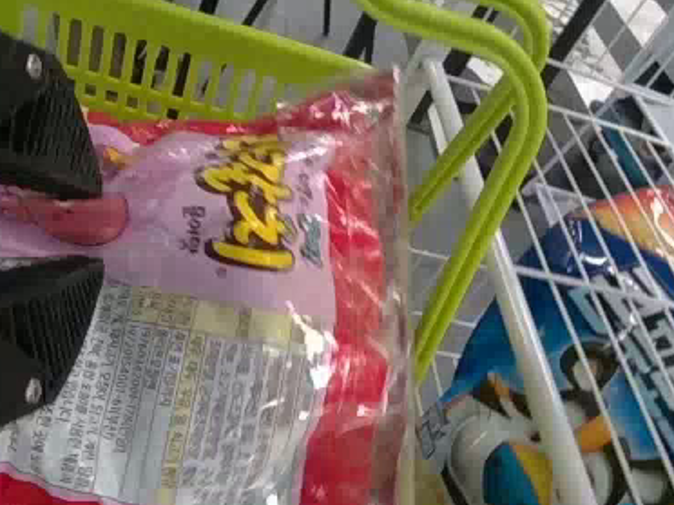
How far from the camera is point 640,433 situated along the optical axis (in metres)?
0.405

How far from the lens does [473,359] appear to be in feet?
1.736

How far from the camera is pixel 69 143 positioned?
16.3 centimetres

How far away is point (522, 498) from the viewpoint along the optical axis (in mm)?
438

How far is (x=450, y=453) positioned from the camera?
19.30 inches

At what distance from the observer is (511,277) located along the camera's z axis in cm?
31.7

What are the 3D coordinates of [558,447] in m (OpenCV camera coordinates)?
(0.081, 0.072, 0.263)

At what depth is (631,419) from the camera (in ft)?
1.350

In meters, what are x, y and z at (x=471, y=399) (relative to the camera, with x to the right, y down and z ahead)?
(0.094, 0.102, 0.500)

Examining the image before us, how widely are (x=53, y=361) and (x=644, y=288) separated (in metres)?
0.377

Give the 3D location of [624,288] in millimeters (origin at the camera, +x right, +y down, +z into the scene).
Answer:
(177, 22, 440)

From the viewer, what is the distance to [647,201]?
0.482 metres

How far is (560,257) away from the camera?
0.471 m
